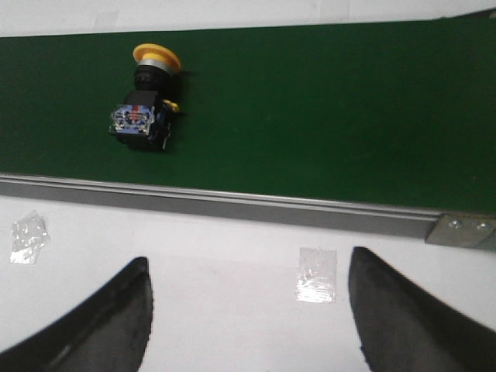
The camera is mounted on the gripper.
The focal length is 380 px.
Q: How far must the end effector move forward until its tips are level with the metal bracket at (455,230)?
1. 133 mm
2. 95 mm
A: 1. 133 mm
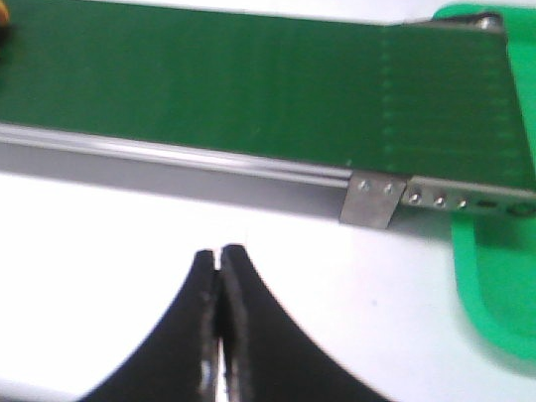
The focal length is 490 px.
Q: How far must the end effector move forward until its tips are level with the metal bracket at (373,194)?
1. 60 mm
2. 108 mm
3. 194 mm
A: 3. 194 mm
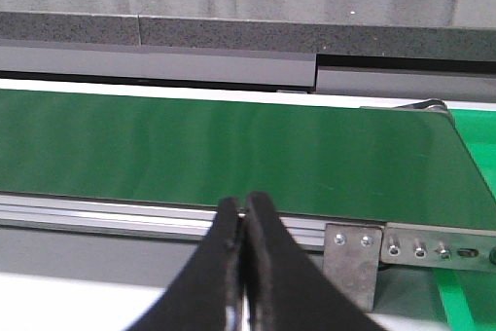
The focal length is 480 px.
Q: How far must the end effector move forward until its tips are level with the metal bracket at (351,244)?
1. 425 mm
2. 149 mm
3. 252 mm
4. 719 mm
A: 2. 149 mm
